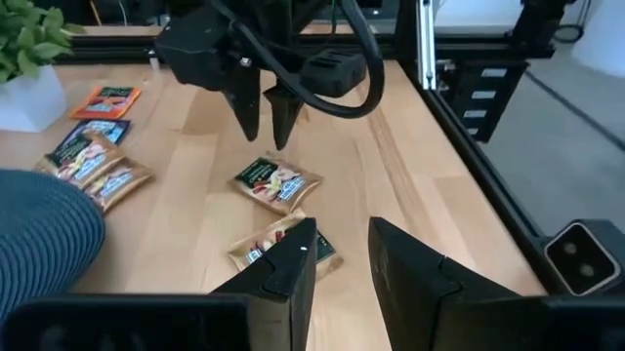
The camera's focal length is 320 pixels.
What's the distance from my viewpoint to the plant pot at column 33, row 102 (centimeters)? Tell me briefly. About 35.5 centimetres from the camera.
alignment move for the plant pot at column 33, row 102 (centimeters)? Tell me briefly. Shift it 33.1 centimetres left and 1.5 centimetres up.
